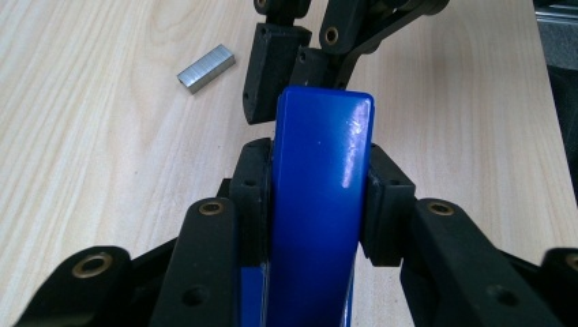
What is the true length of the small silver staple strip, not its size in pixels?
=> about 1.4 in
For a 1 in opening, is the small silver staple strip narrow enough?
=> yes
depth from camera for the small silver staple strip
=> about 7.2 in
